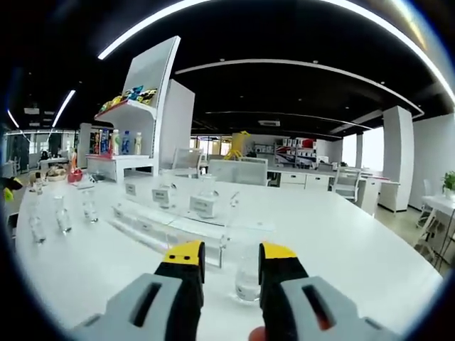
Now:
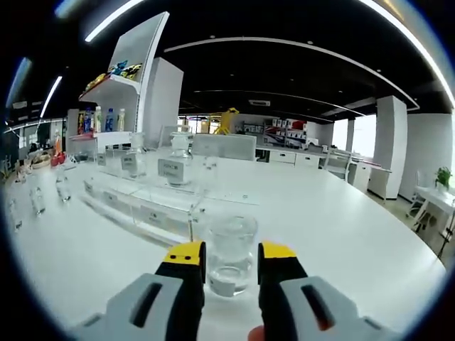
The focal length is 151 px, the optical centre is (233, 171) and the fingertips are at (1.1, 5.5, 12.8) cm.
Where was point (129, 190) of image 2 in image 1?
[163, 220]
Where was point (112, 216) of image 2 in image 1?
[146, 241]
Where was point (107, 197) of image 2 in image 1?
[141, 225]
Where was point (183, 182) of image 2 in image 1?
[212, 216]
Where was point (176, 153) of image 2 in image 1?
[205, 192]
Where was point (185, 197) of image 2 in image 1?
[215, 228]
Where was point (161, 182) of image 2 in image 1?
[192, 215]
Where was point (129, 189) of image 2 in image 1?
[163, 219]
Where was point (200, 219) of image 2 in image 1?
[228, 246]
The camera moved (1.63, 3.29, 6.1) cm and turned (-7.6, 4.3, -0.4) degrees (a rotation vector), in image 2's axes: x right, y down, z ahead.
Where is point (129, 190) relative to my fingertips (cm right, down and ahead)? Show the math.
Match in image 1: (163, 220)
Lens distortion: too large to triangulate
Depth by eye ≈ 22.0 cm
Right of the camera ≈ -18.8 cm
Down from the camera ≈ 3.4 cm
From the fingertips = (right, down, depth) − fingertips = (-18.8, 3.4, 22.0) − (1.1, 5.5, 12.8) = (-19.9, -2.1, 9.2) cm
Would the fingertips close on that exact spot? no
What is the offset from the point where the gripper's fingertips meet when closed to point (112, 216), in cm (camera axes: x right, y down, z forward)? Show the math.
Match in image 1: (146, 241)
Lens distortion: too large to triangulate
Depth by eye ≈ 20.9 cm
Right of the camera ≈ -23.3 cm
Down from the camera ≈ 8.7 cm
From the fingertips = (right, down, depth) − fingertips = (-23.3, 8.7, 20.9) − (1.1, 5.5, 12.8) = (-24.4, 3.2, 8.1) cm
Would the fingertips close on that exact spot? no
